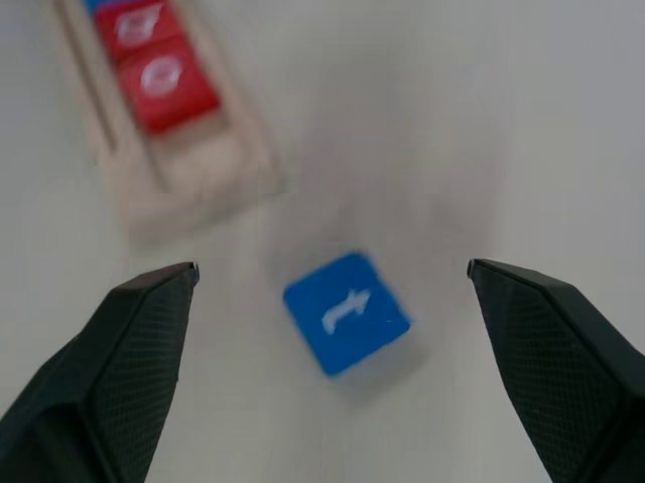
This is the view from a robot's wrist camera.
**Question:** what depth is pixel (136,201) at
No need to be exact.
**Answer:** Roughly 146 millimeters.

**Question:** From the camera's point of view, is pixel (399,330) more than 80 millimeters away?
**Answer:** Yes.

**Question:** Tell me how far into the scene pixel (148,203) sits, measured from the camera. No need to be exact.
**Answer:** Roughly 146 millimeters.

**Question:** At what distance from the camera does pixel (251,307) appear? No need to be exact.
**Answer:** Roughly 135 millimeters.

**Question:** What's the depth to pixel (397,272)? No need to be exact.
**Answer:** Roughly 140 millimeters.

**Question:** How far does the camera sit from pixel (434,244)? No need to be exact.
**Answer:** Roughly 145 millimeters.

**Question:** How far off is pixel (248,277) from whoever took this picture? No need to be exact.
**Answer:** Roughly 140 millimeters.

